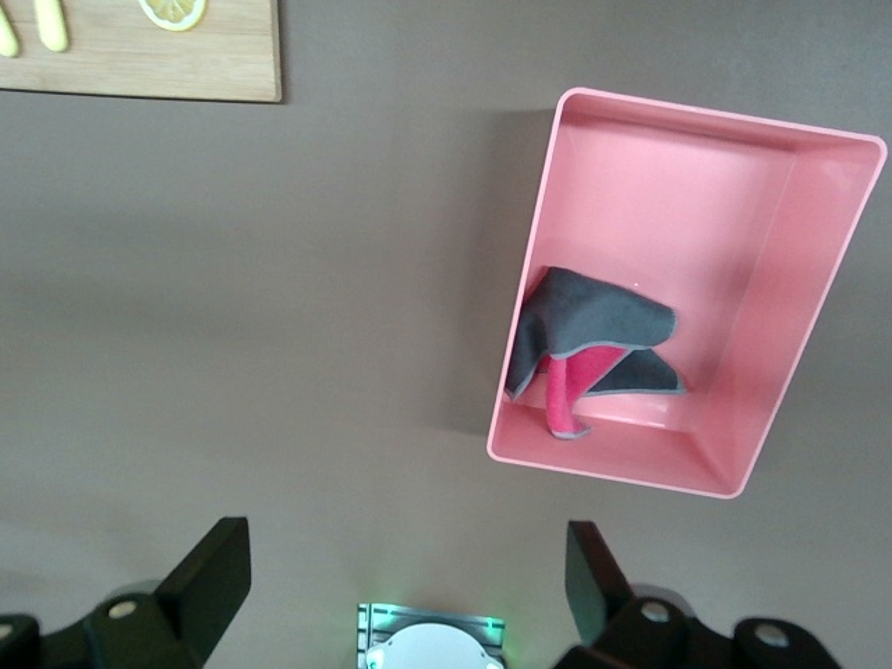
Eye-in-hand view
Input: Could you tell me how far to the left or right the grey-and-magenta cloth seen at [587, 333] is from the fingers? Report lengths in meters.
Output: right 0.149
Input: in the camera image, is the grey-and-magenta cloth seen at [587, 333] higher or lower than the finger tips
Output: Higher.
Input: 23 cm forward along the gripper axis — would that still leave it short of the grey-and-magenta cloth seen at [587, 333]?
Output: Yep.
